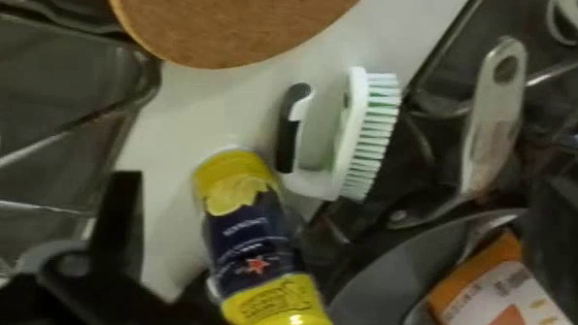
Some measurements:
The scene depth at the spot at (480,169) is 392 mm.
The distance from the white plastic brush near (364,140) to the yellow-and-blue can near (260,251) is 97 mm.
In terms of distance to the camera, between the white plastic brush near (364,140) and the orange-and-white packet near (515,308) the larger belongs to the orange-and-white packet.
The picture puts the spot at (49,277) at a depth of 109 mm.
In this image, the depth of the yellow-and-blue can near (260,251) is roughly 407 mm.
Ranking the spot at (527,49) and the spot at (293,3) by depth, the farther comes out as the spot at (527,49).
